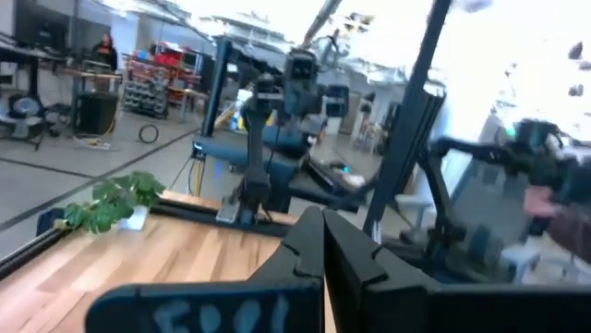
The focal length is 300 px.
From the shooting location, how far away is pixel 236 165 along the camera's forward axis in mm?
1155

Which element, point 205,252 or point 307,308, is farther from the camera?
point 205,252

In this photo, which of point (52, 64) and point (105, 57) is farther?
point (105, 57)

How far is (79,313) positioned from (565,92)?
4115mm

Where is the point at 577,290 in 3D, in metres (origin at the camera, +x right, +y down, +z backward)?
(0.034, 0.015, -0.036)

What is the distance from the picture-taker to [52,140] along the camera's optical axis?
3812 mm

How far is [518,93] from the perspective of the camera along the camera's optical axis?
3.181 m

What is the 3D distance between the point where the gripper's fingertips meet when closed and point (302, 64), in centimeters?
48.4

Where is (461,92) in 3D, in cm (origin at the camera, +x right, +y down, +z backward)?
(184.1, -85.9, -335.4)

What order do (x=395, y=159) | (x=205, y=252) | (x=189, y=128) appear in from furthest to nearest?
(x=189, y=128), (x=395, y=159), (x=205, y=252)

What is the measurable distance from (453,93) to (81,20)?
482.9cm

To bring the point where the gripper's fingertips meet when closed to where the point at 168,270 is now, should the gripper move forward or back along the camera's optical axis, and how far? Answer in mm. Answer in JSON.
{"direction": "forward", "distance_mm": 476}

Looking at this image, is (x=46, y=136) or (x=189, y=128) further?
(x=189, y=128)

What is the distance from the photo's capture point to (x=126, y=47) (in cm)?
445.1

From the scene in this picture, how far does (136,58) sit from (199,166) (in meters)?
4.163

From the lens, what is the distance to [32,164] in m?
3.034

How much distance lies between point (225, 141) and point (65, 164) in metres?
2.914

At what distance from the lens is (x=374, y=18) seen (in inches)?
150.16

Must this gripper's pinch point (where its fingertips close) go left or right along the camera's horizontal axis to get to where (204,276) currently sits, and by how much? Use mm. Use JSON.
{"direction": "left", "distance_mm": 195}

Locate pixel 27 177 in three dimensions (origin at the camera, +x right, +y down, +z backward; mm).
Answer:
(-2546, 75, -2780)

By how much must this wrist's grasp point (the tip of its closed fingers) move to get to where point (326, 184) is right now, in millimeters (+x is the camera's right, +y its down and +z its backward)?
(98, 40, -1038)

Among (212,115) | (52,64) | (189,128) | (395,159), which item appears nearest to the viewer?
(395,159)

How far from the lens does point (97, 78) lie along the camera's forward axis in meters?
4.235

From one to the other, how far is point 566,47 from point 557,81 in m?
0.343

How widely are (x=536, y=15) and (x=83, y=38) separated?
5461mm

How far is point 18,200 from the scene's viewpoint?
2.376 meters

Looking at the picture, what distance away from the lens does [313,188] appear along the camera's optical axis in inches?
44.50
